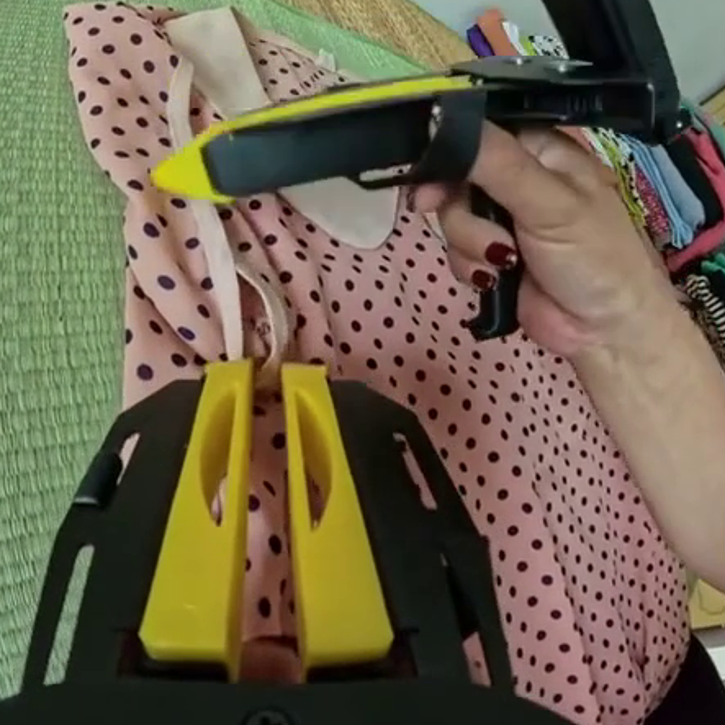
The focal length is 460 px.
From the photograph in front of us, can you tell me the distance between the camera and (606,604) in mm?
357

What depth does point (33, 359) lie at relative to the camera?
0.569ft

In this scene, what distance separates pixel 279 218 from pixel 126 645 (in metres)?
0.275

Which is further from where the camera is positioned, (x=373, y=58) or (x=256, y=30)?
(x=373, y=58)

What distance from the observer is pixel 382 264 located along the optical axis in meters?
0.352

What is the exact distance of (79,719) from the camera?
0.038 m

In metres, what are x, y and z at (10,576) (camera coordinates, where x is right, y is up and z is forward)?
(-0.136, -0.086, 0.133)

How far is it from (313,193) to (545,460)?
289mm

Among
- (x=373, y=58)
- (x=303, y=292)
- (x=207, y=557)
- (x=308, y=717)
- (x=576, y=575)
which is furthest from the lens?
(x=373, y=58)

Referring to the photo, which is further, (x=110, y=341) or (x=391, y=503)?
(x=110, y=341)

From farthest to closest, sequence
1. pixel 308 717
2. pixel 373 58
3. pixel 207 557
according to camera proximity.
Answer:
pixel 373 58, pixel 207 557, pixel 308 717

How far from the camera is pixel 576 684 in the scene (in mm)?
284

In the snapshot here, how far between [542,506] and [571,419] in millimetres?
134

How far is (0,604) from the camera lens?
12.6 centimetres

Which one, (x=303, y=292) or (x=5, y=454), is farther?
(x=303, y=292)

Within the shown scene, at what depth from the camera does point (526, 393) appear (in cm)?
39.7

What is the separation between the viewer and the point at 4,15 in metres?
0.226

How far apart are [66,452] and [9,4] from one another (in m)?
0.377

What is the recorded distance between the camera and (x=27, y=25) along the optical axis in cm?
23.7

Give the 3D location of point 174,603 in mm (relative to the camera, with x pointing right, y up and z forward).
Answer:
(-28, -38, 61)

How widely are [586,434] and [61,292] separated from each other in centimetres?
45.7

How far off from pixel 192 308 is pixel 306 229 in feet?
0.437

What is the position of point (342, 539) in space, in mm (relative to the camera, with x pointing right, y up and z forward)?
(-3, -31, 78)
